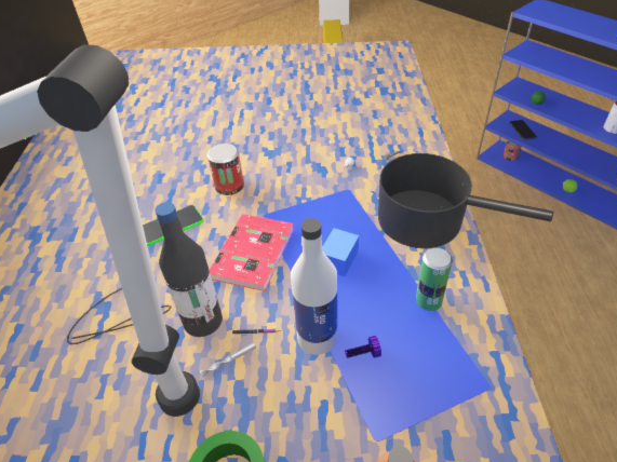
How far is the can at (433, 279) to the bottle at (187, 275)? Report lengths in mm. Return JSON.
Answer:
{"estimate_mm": 433}
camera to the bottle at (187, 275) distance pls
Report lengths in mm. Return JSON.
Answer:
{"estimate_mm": 829}
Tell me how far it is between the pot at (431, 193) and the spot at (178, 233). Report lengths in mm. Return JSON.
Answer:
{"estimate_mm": 660}
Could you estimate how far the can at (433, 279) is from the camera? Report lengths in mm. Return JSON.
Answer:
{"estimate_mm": 894}
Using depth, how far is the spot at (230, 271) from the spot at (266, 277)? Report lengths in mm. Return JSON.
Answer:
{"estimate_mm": 78}
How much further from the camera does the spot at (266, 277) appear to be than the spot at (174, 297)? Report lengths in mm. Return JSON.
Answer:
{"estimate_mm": 145}
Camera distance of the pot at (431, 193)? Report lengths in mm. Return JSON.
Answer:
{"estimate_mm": 1204}
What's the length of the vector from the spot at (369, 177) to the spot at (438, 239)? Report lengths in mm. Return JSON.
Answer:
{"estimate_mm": 281}
